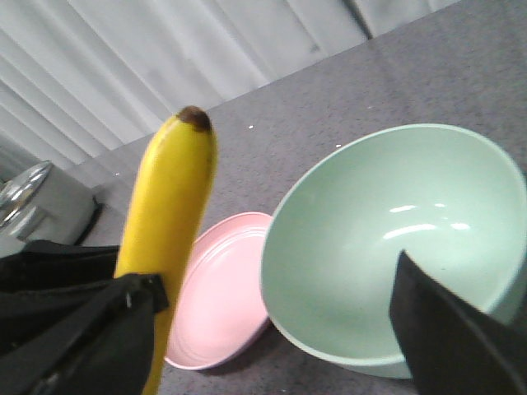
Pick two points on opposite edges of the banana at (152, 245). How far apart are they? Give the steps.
True span ≈ 3.0 cm
Edges: (123, 238), (189, 255)
Span in pixels = √((189 − 123)² + (255 − 238)²) = 68 px
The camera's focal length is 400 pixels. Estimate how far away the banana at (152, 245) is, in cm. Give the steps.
Distance from the camera = focal length × true span ÷ span in pixels = 400 × 3.0 ÷ 68 = 17.6 cm
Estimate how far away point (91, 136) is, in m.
1.167
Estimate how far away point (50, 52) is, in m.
0.926
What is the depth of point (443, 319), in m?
0.087
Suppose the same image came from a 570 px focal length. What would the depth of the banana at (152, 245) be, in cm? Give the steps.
Distance from the camera = focal length × true span ÷ span in pixels = 570 × 3.0 ÷ 68 = 25.1 cm
